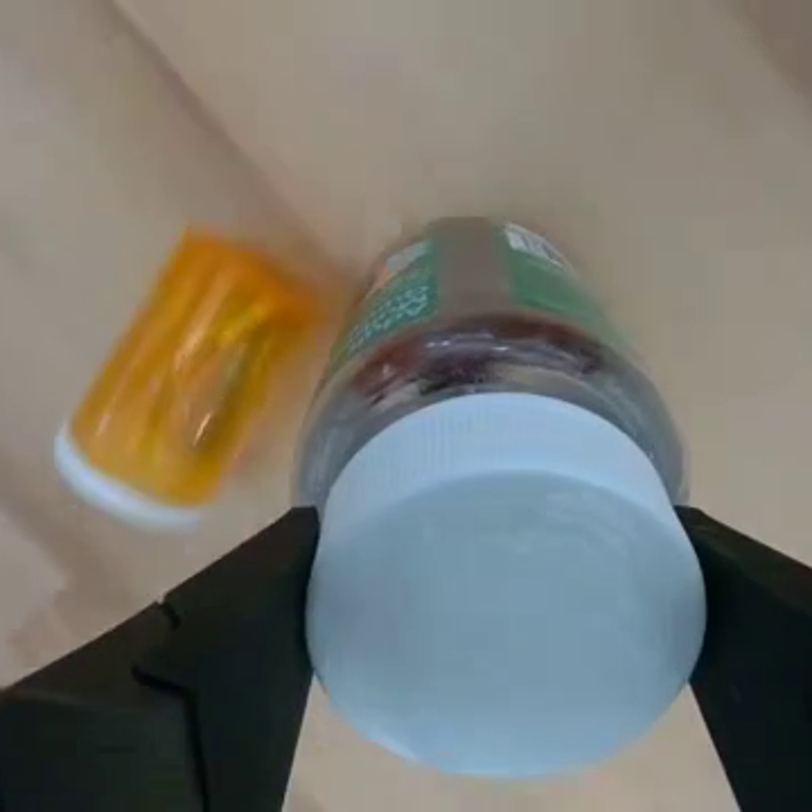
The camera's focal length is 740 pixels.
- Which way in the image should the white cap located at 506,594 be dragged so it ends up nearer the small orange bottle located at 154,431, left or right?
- Left.
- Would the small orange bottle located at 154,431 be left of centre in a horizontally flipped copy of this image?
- No.
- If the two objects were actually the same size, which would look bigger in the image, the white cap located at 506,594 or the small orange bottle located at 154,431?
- The white cap.
